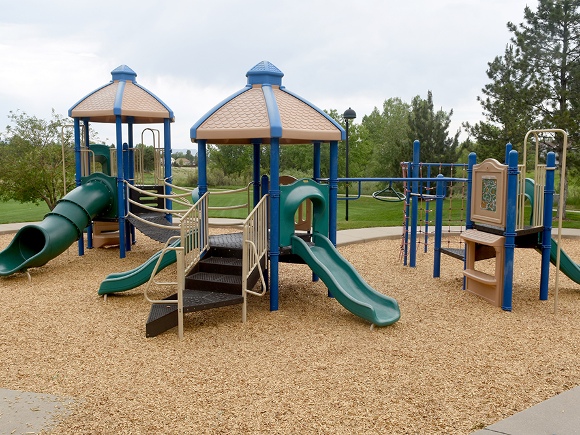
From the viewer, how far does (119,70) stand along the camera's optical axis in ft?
35.4

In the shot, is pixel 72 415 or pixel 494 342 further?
pixel 494 342

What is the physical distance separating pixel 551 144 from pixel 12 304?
18.1 metres

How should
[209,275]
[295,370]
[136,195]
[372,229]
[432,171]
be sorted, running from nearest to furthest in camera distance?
[295,370] < [209,275] < [136,195] < [372,229] < [432,171]

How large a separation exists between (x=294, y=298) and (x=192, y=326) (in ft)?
6.24

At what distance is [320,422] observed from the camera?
379cm

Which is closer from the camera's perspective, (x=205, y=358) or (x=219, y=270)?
(x=205, y=358)

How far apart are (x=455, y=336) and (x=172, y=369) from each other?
3.33m

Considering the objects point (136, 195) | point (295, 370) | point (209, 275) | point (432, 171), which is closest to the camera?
point (295, 370)

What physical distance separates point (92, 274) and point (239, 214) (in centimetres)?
1194

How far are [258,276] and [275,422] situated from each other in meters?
3.21

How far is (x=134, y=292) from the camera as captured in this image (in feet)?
25.2

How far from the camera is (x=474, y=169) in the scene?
297 inches

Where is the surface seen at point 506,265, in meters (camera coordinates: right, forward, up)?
(3.13, 6.81, -0.69)

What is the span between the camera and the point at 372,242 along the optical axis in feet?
41.4

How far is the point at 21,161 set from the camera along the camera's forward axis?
15.6 meters

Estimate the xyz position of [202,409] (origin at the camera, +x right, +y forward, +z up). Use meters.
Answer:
(-0.73, 4.01, -1.60)

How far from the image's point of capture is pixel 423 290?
26.1 ft

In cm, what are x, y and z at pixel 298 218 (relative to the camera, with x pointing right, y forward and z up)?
(16, 871, -1)

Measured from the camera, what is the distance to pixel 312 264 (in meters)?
6.60

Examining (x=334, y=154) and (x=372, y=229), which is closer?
(x=334, y=154)

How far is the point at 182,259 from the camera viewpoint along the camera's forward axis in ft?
18.8

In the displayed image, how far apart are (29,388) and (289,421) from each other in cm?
245
